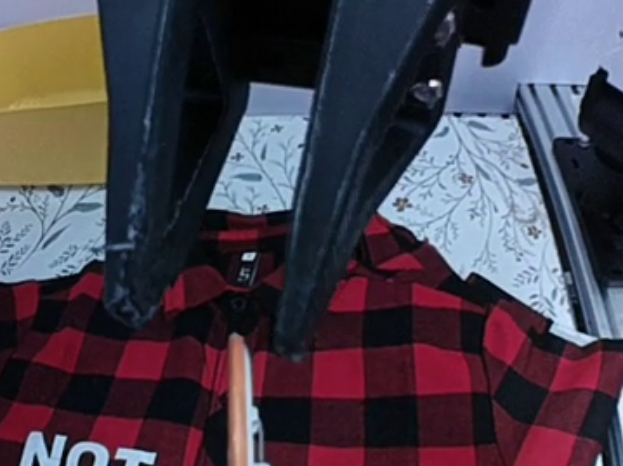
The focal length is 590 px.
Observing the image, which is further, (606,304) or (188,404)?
(606,304)

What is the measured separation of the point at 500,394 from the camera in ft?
1.294

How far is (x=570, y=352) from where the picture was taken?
0.431m

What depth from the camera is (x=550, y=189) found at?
22.42 inches

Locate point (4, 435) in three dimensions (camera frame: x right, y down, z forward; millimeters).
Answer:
(-230, 157, 390)

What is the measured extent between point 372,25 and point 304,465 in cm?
35.4

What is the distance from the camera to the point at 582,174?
54.9 centimetres

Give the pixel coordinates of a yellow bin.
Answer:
(28, 108)

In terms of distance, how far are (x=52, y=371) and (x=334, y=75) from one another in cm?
42.8

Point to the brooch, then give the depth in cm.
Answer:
[242, 446], 8.8 cm

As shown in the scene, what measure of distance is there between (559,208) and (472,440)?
0.271m

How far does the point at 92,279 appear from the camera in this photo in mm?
501

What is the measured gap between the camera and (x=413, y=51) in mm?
88

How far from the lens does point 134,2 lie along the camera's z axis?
9.1 centimetres

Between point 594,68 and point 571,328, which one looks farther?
point 594,68

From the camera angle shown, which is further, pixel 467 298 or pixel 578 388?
pixel 467 298

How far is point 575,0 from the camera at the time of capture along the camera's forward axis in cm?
61.3

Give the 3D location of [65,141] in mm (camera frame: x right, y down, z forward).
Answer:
(-243, -92, 546)

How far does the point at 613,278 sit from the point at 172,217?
47.1 cm
